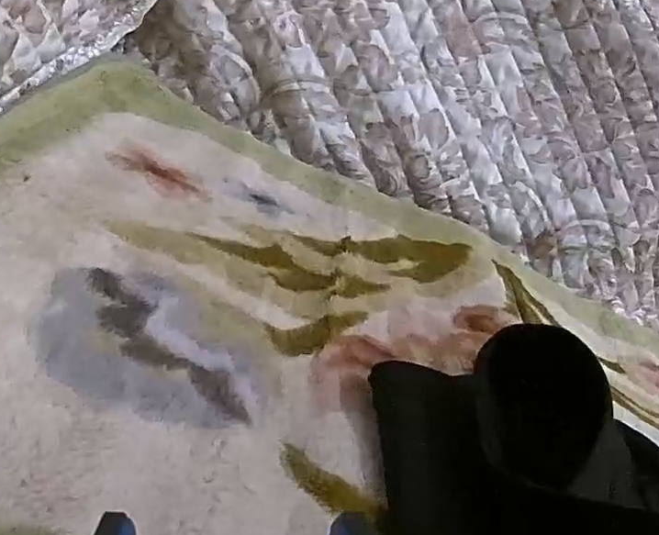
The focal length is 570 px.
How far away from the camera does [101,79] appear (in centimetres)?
39.8

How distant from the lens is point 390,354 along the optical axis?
0.31 m

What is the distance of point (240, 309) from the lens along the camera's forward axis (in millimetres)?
263

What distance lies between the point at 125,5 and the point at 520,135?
0.40 meters

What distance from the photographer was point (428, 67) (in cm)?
53.5

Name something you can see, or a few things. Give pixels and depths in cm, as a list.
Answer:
- plush cream blanket (17, 444): 14.1 cm
- quilted floral bedspread (467, 51): 53.8 cm

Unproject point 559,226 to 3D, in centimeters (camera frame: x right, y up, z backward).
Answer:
(25.1, 5.3, -58.4)

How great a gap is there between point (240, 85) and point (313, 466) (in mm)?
400

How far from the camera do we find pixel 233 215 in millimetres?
342

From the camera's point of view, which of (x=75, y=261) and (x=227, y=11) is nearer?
(x=75, y=261)

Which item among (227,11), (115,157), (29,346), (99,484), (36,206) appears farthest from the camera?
(227,11)

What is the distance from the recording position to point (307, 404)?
23.6 centimetres

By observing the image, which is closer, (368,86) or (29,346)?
(29,346)

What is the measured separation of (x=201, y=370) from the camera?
0.21 metres

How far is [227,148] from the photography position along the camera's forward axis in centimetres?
44.0

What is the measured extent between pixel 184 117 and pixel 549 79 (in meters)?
0.38

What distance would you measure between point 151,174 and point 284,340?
0.461 ft

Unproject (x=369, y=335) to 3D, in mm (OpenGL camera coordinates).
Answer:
(22, -37, -314)
